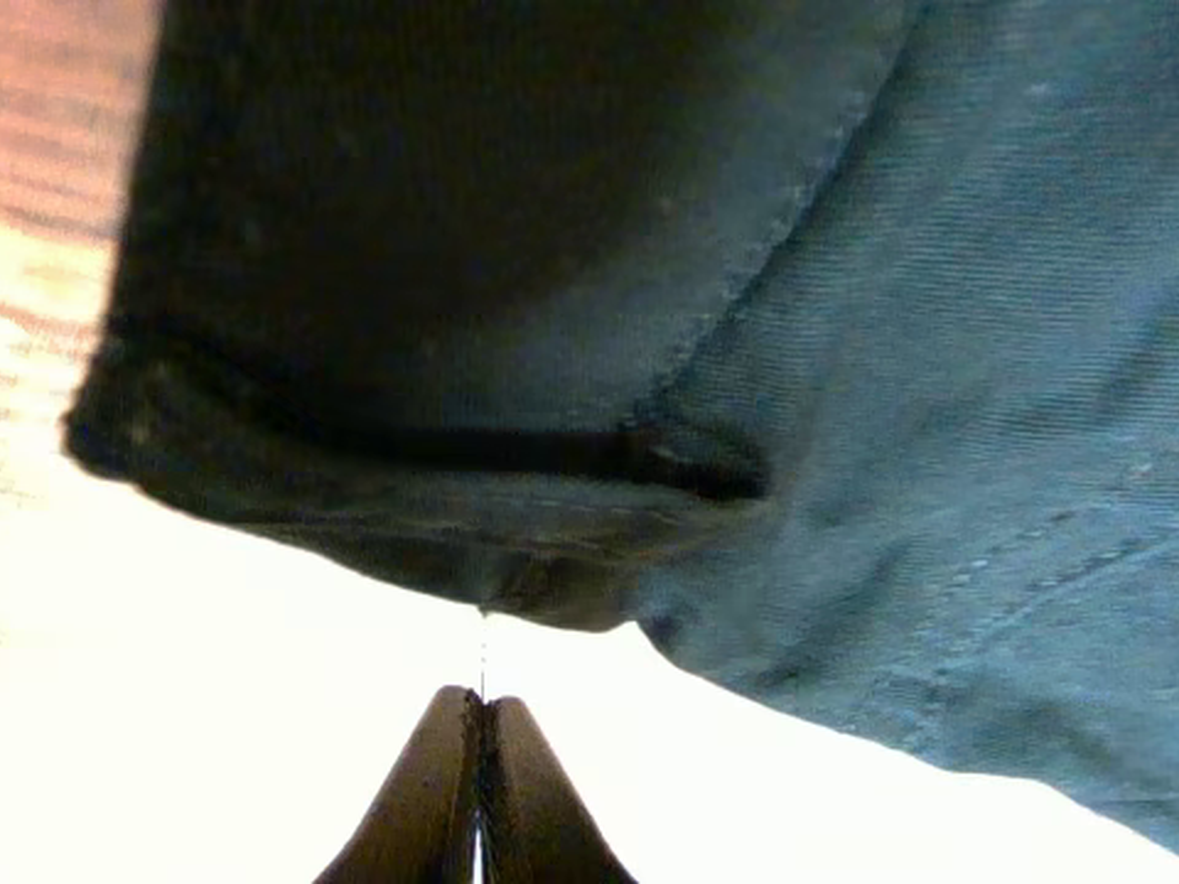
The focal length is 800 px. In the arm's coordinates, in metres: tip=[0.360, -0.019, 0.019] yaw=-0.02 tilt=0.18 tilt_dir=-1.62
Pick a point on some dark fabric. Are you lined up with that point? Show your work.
Dark fabric: at (703, 320)
Spot straight below the gripper: (480, 550)
Error right in the image ≈ 0.027 m
Error up in the image ≈ 0.037 m
Image right, in the arm's axes = (cos(yaw), sin(yaw)) = (cos(-0.02), sin(-0.02)) = (1.000, -0.020)
Image up, in the arm's axes = (-sin(yaw), cos(yaw)) = (0.020, 1.000)
Move = error right × image right + error up × image up = 0.027 × (1.000, -0.020) + 0.037 × (0.020, 1.000) = (0.028, 0.036) m
Target = tip + move = (0.360, -0.019) + (0.028, 0.036) = (0.388, 0.017) m
Distance to move = √(0.028² + 0.036²) = 0.046 m
Lined up (within 0.02 m)? 0.046 ≥ 0.02, so no
